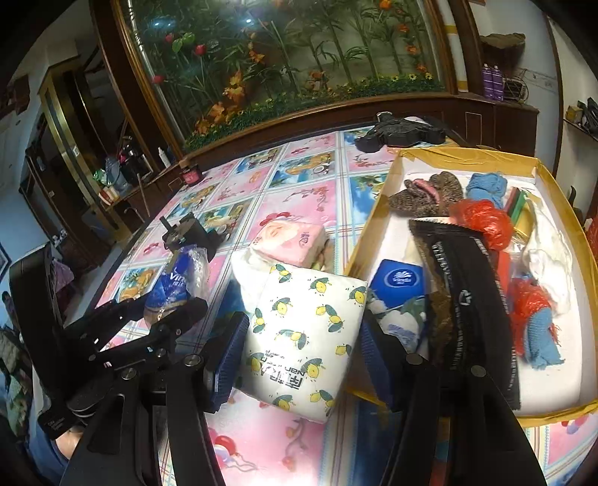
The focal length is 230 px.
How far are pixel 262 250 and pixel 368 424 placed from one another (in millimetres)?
206

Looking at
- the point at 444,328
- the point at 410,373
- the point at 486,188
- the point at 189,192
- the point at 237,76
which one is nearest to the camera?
the point at 410,373

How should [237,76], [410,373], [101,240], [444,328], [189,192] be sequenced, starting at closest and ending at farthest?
1. [410,373]
2. [444,328]
3. [189,192]
4. [237,76]
5. [101,240]

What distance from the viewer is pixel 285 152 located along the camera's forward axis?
58.3 centimetres

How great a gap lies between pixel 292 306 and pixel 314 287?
14mm

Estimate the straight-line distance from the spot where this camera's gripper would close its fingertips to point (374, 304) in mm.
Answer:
72

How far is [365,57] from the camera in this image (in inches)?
37.48

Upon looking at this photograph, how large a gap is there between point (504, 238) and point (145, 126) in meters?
1.976

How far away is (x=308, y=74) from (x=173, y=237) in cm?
126.4

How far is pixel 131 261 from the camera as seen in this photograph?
0.445 m

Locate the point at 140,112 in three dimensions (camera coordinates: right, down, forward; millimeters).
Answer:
(-1187, -1072, 1194)

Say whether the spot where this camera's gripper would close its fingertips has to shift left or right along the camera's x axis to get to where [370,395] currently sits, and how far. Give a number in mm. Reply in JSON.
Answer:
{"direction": "right", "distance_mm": 43}

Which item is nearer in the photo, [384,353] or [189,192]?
[384,353]

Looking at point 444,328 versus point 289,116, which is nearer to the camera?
point 444,328

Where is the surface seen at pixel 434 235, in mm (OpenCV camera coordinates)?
(97, -18, 158)

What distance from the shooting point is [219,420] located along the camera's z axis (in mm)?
169

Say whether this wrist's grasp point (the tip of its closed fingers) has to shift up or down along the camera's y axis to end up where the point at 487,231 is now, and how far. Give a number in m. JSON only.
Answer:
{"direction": "up", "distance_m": 0.061}

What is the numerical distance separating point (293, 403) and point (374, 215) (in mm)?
195

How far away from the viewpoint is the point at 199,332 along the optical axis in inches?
9.82

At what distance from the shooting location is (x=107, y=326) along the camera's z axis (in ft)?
0.468

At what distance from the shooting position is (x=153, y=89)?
3.488 feet

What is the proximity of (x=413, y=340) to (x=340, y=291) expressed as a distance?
8.2 cm

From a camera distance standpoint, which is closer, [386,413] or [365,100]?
[386,413]

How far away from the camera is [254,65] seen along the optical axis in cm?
100.5

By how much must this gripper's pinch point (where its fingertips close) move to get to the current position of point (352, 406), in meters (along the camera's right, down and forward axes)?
(0.035, 0.071, 0.020)

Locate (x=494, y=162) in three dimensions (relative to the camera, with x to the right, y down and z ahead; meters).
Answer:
(0.271, -0.138, 0.237)

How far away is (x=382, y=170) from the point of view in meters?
0.371
